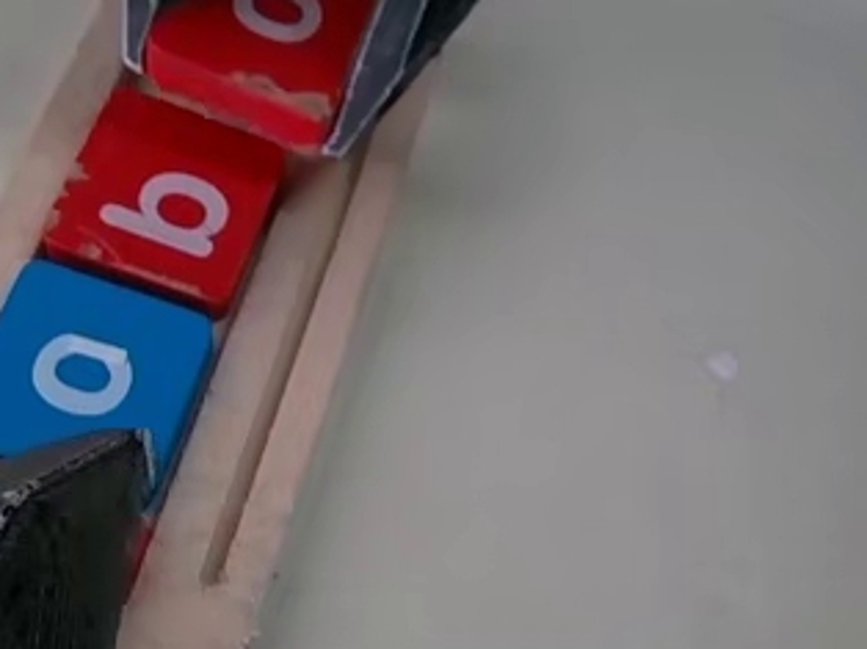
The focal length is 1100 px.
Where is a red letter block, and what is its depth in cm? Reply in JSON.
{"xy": [263, 37], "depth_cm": 17.3}
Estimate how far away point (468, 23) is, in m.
0.20
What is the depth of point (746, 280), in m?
0.20
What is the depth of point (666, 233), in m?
0.20
